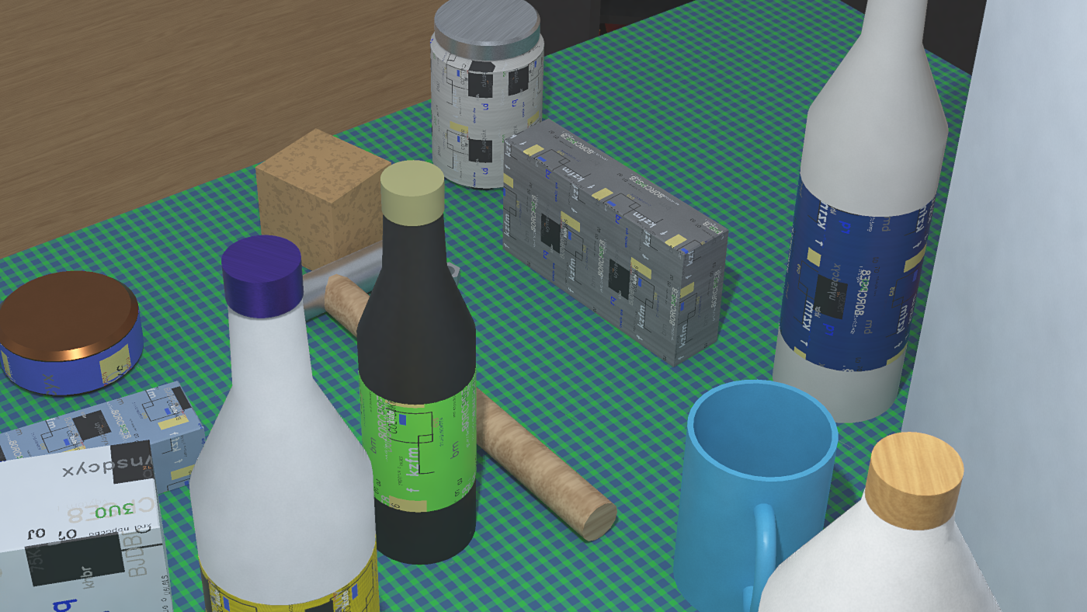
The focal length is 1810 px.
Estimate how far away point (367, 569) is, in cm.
76.9
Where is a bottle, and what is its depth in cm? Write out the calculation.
Location: (418, 378)
Endpoints: (358, 362), (475, 362)
Span in the image = 475 − 358 = 117 px
Actual span ≈ 5.8 cm
Depth = focal length × actual span ÷ span in the image = 1810 × 5.8 ÷ 117 = 89.7 cm
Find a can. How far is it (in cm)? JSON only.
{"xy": [70, 333], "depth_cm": 106.0}
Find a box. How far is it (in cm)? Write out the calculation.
Location: (613, 241)
Endpoints: (504, 162), (719, 311)
Span in the image = √((719 − 504)² + (311 − 162)²) = 262 px
Actual span ≈ 16.9 cm
Depth = focal length × actual span ÷ span in the image = 1810 × 16.9 ÷ 262 = 116.8 cm
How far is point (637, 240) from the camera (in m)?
1.08
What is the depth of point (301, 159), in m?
1.16
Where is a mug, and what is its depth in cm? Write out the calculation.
Location: (744, 507)
Endpoints: (681, 490), (826, 505)
Span in the image = √((826 − 681)² + (505 − 490)²) = 146 px
Actual span ≈ 7.3 cm
Depth = focal length × actual span ÷ span in the image = 1810 × 7.3 ÷ 146 = 90.5 cm
